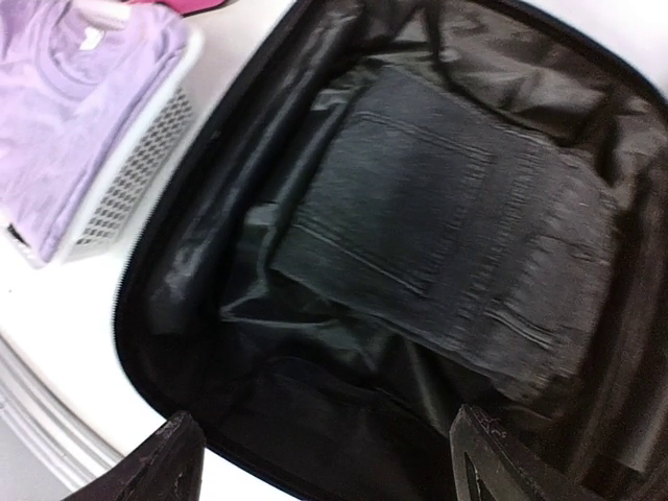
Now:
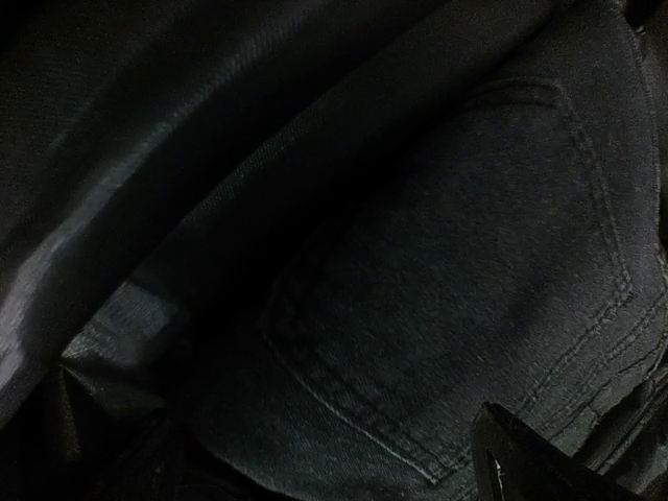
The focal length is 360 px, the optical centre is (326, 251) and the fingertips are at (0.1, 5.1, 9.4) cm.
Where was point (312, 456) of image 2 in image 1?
[329, 268]
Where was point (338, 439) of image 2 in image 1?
[336, 257]
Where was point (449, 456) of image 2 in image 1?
[417, 271]
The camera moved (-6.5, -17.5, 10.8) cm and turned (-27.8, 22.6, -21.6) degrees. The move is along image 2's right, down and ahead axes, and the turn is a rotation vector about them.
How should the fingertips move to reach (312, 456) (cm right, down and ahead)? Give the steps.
Same point in image 1: (329, 268)
Lens distortion: noticeable, but triangulation still works here
Without the rotation = (329, 268) rotated by (27.8, -22.6, 21.6) degrees = (202, 47)
Parallax in y = 47 - 456 = -409 px
Pixels from centre = 47 - 251 = -204 px
Depth = (focal length * move down - pixels from centre * move ahead) / parallax = (360 * (-17.5) - (-204) * 10.8) / (-409) = (-6300 - (-2203.2)) / (-409) = -4096.8 / (-409) = 10.0 cm
Right of the camera ≈ -0.4 cm
Down from the camera ≈ 6.4 cm
From the fingertips = (right, down, depth) - fingertips = (-0.4, 6.4, 10.0) - (0.1, 5.1, 9.4) = (-0.5, 1.3, 0.6) cm
If I closed now, would that point be between the fingertips? maybe
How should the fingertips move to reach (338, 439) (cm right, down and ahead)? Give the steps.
Same point in image 1: (336, 257)
Lens distortion: noticeable, but triangulation still works here
Without the rotation = (336, 257) rotated by (27.8, -22.6, 21.6) degrees = (215, 37)
Parallax in y = 37 - 439 = -402 px
Pixels from centre = 37 - 251 = -214 px
Depth = (focal length * move down - pixels from centre * move ahead) / parallax = (360 * (-17.5) - (-214) * 10.8) / (-402) = (-6300 - (-2311.2)) / (-402) = -3988.8 / (-402) = 9.9 cm
Right of the camera ≈ 0.4 cm
Down from the camera ≈ 5.7 cm
From the fingertips = (right, down, depth) - fingertips = (0.4, 5.7, 9.9) - (0.1, 5.1, 9.4) = (0.3, 0.6, 0.5) cm
If I closed now, would that point be between the fingertips? yes
